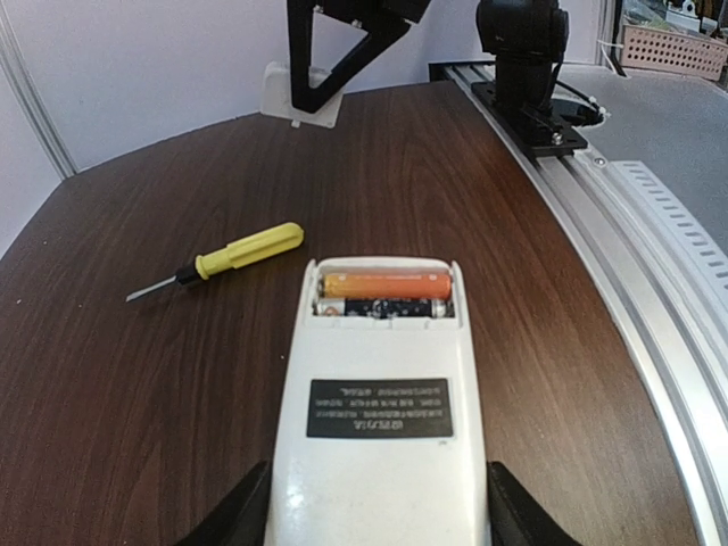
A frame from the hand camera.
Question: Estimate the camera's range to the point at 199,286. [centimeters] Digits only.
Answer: 26.6

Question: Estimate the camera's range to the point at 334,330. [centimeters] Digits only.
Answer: 11.2

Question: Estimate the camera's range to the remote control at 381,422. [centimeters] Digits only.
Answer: 9.2

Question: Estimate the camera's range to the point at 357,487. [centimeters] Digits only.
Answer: 8.0

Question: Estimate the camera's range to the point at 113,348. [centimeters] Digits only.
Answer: 23.6

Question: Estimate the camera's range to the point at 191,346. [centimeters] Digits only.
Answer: 22.8

